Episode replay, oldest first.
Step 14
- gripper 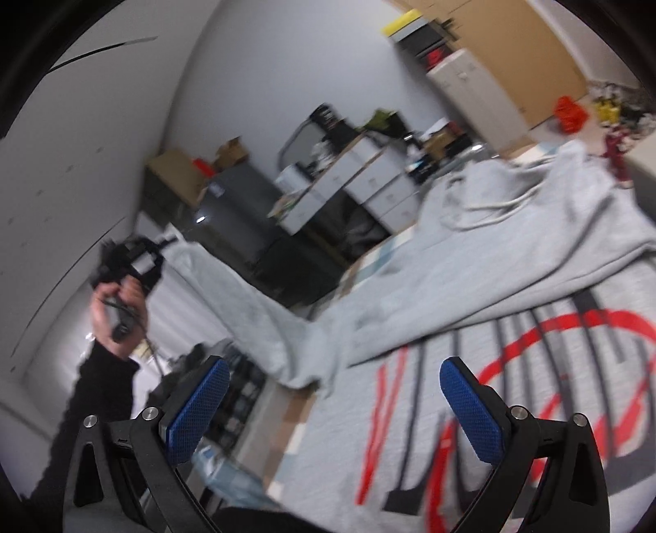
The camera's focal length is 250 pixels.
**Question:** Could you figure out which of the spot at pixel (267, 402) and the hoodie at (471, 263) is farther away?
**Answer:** The spot at pixel (267, 402).

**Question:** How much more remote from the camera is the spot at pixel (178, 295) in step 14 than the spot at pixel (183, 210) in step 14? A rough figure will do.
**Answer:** Around 0.8 metres.

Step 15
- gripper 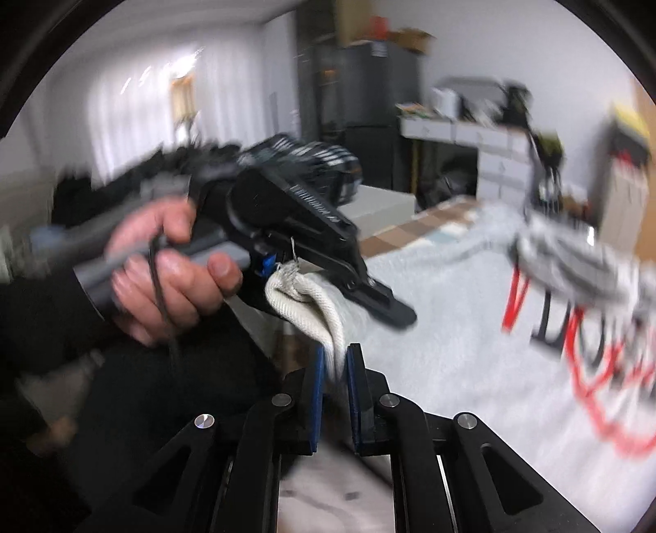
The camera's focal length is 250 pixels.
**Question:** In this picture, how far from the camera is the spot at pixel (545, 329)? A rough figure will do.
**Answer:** Around 0.2 metres.

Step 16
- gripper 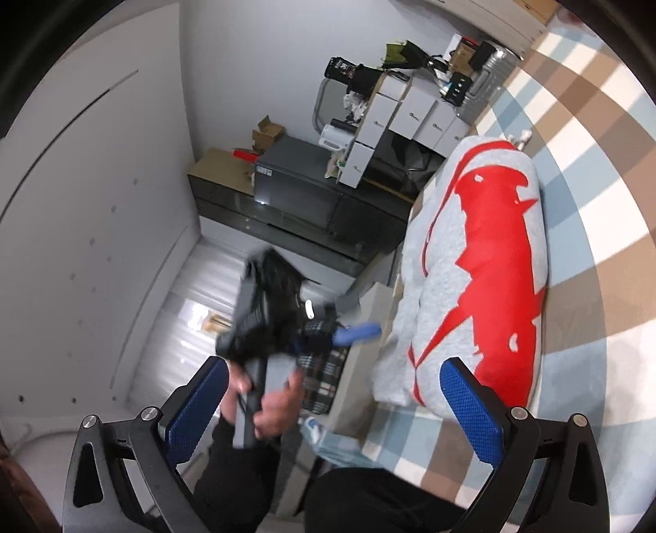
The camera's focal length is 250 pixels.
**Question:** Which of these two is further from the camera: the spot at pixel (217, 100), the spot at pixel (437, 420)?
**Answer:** The spot at pixel (217, 100).

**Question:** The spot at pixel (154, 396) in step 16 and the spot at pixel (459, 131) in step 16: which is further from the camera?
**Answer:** The spot at pixel (154, 396) in step 16.

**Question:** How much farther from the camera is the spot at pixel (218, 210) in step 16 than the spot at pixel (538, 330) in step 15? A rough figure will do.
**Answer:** 2.5 metres.

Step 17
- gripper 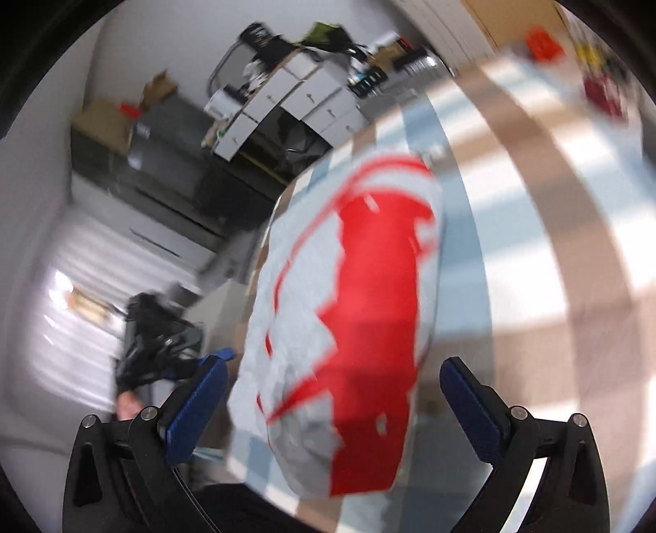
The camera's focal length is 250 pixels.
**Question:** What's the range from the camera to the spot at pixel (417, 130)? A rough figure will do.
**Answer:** Around 0.3 metres.

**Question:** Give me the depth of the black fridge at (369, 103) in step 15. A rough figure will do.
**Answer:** Around 1.6 metres.

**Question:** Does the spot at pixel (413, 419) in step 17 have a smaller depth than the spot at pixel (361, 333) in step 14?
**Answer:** Yes.

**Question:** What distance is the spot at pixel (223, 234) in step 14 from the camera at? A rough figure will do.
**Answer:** Around 2.1 metres.

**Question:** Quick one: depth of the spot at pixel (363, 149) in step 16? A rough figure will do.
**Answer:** Around 1.5 metres.

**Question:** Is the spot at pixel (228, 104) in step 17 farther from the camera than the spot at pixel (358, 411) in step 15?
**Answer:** Yes.

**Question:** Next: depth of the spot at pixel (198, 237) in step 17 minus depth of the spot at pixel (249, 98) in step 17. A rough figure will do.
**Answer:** Around 1.4 metres.

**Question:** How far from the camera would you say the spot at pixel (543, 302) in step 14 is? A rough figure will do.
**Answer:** Around 0.2 metres.

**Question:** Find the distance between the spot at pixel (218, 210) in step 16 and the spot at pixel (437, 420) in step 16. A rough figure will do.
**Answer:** Around 3.1 metres.

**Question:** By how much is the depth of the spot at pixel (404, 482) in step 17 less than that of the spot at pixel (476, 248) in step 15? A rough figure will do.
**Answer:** 0.2 metres.

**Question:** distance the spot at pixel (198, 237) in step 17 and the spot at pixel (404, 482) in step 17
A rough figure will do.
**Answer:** Around 2.9 metres.

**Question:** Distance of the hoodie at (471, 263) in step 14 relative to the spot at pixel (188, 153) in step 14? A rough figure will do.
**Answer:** Around 2.9 metres.

